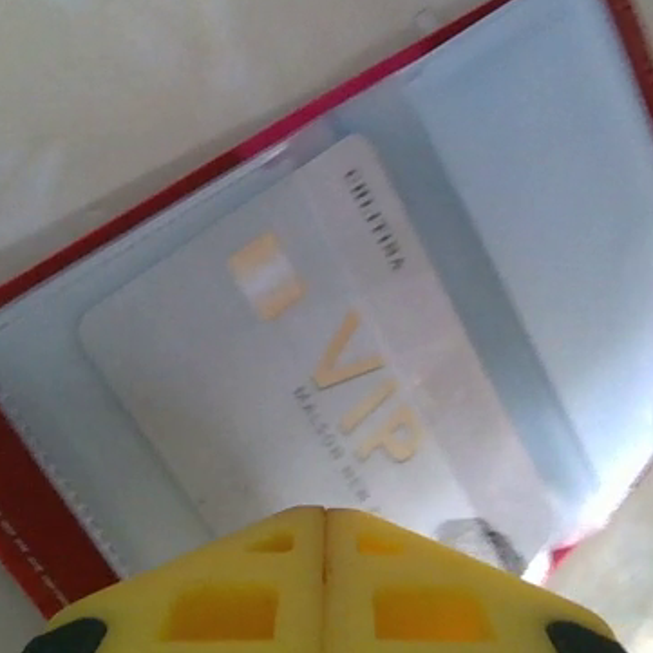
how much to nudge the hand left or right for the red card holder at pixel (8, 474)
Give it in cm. It comes to 4.1 cm to the left.
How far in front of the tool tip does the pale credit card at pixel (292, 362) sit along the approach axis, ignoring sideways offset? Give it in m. 0.020 m in the pointing direction.
